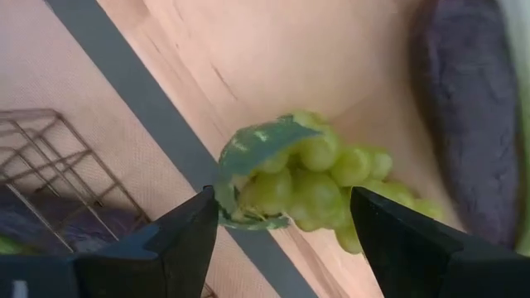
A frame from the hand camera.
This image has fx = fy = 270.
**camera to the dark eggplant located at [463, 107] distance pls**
Around 121 millimetres.

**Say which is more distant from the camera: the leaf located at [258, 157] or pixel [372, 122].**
Pixel [372, 122].

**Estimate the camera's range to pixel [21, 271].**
Around 35 millimetres.

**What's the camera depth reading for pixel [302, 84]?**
Around 152 millimetres.

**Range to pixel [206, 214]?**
Around 87 millimetres.

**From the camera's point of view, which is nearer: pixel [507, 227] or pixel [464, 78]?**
Pixel [464, 78].

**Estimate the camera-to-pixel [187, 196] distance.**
Around 186 millimetres.

